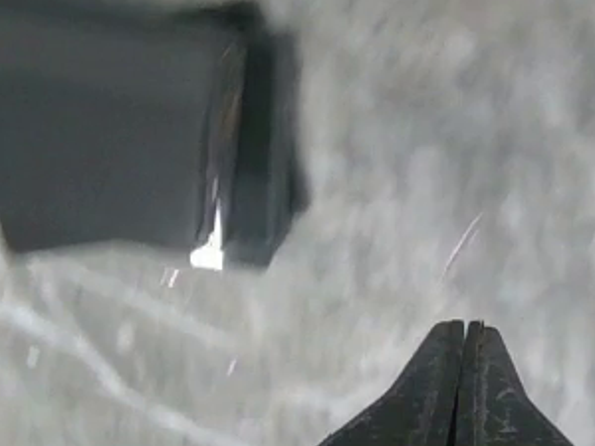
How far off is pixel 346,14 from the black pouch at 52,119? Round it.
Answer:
roughly 8 centimetres
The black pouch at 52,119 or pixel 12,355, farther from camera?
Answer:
pixel 12,355
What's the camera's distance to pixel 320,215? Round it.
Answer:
roughly 23 centimetres
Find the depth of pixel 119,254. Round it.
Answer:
roughly 25 centimetres
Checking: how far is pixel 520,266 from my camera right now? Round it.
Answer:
roughly 21 centimetres
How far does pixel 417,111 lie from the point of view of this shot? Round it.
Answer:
roughly 21 centimetres
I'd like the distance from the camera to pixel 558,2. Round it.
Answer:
roughly 19 centimetres
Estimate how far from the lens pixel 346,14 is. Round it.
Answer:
roughly 21 centimetres
